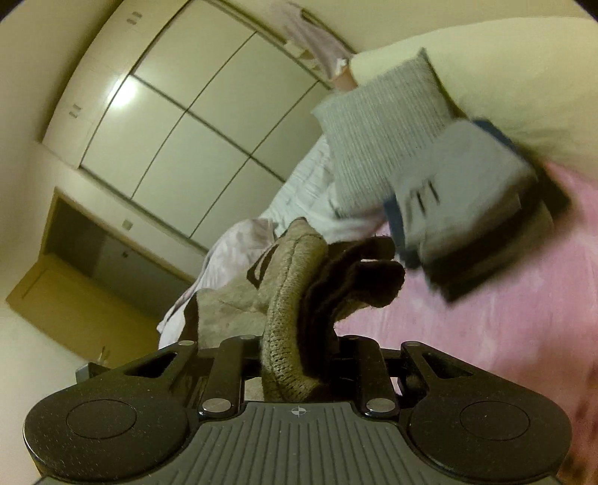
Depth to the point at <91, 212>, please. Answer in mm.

2005 millimeters

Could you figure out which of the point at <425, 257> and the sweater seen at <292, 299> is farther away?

The point at <425, 257>

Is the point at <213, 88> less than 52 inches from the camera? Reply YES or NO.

NO

